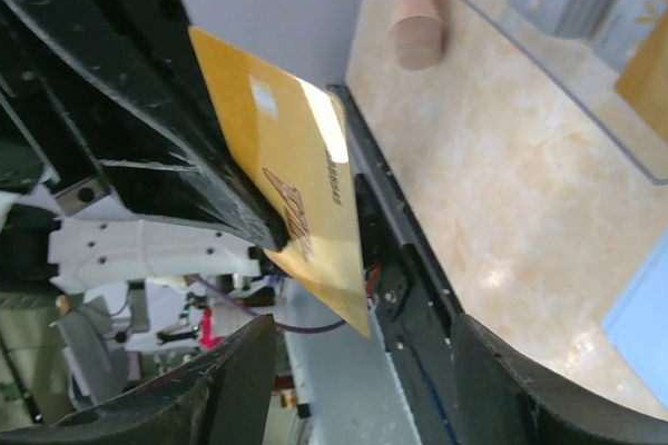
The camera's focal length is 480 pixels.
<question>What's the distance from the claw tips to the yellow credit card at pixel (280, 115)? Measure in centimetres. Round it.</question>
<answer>7 cm</answer>
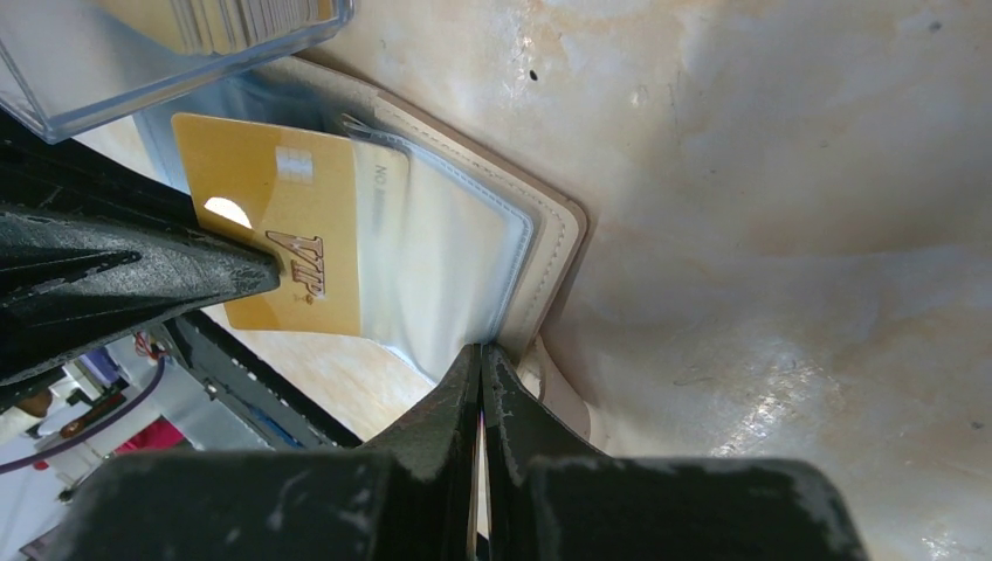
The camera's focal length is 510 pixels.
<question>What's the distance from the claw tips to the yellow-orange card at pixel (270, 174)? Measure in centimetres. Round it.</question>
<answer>7 cm</answer>
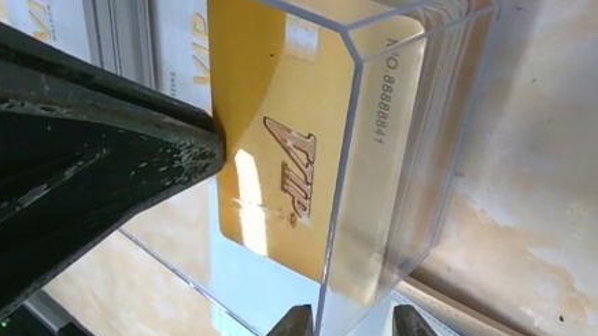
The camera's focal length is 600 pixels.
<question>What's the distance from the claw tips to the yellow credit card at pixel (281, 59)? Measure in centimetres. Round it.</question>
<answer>6 cm</answer>
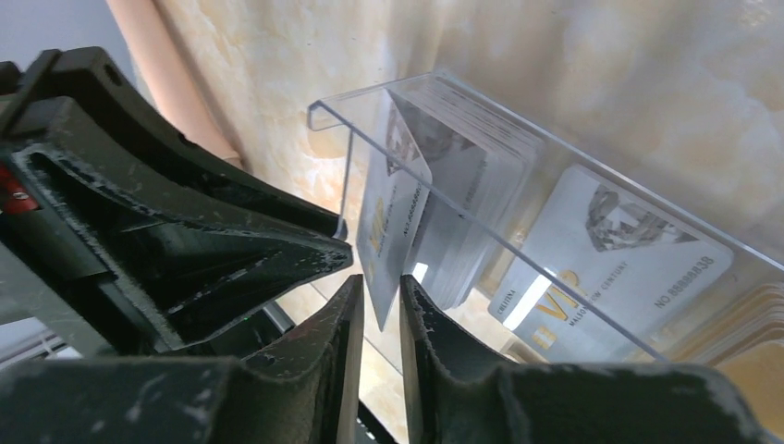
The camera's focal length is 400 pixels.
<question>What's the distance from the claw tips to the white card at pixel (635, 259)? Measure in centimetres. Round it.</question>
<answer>9 cm</answer>
